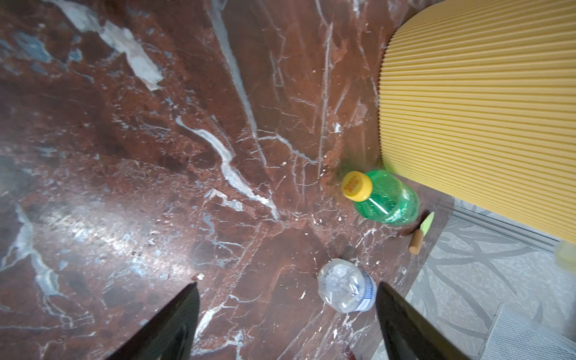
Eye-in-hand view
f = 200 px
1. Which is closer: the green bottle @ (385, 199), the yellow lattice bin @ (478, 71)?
Going with the yellow lattice bin.
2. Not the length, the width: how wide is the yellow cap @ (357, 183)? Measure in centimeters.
I'd estimate 3.2 cm.
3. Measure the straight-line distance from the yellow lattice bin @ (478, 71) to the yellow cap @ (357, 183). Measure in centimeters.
Roughly 13.7 cm.
